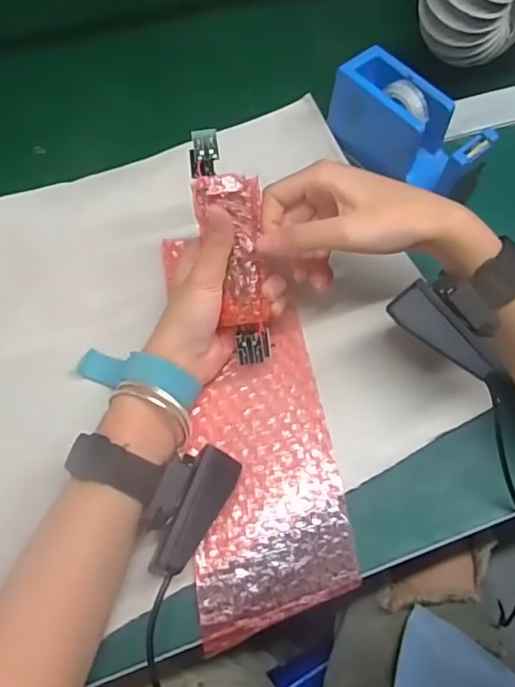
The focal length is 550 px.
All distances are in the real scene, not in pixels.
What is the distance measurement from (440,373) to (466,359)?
0.215 feet

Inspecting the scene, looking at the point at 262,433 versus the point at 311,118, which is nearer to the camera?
the point at 262,433

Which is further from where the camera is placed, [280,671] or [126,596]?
[280,671]

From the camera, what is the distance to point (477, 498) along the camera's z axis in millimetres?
358

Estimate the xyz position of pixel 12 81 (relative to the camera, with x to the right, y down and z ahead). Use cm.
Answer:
(-24.2, -26.1, 54.8)

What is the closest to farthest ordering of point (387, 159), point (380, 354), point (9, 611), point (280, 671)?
1. point (9, 611)
2. point (380, 354)
3. point (387, 159)
4. point (280, 671)

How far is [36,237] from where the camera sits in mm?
436

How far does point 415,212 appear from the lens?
314 millimetres

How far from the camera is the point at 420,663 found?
52.7 cm

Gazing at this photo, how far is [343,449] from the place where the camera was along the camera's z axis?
1.209ft

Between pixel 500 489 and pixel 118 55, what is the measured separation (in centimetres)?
54.1

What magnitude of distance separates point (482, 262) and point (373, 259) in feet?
0.42

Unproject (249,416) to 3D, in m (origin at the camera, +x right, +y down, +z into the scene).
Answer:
(-0.004, 0.048, 0.382)

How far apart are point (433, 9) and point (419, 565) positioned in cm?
51.7

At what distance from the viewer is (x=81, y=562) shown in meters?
0.30

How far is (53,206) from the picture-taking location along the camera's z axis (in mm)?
442

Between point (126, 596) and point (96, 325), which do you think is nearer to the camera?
point (126, 596)

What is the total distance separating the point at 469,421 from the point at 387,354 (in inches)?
2.75

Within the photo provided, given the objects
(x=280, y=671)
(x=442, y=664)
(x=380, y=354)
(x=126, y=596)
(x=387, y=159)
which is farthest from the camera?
(x=280, y=671)

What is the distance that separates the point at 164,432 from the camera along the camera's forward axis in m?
0.35

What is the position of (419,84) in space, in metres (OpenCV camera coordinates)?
(0.124, -0.199, 0.401)

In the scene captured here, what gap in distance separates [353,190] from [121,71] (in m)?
0.37

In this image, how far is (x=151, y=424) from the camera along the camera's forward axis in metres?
0.34
